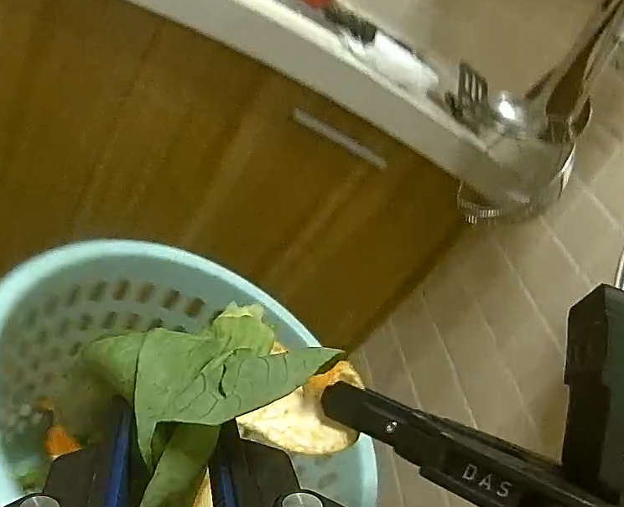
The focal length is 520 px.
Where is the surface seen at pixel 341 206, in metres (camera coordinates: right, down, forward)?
(0.041, -0.062, 0.691)

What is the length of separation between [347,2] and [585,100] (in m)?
0.600

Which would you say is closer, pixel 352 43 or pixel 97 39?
pixel 97 39

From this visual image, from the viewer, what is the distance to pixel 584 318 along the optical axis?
0.232 meters

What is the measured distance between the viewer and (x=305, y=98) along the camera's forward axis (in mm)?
583

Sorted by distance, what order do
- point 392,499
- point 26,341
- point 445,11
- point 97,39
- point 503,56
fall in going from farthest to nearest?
point 445,11
point 503,56
point 392,499
point 97,39
point 26,341

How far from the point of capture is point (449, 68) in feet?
3.016

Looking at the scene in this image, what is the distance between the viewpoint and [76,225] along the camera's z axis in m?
0.624

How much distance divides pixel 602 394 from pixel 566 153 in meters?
0.404

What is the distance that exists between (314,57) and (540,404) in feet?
1.559

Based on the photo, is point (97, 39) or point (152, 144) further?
point (152, 144)

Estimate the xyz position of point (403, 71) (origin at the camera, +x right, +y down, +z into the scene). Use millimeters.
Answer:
(121, -218, 598)

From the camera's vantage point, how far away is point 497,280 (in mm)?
690

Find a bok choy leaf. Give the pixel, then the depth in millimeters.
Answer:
(174, 399), 100 millimeters

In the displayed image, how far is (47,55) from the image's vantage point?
47.9 centimetres

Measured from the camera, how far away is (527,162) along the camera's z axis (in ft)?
2.062

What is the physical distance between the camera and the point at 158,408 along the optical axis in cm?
9.7

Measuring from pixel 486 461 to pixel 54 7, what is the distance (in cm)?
54.2
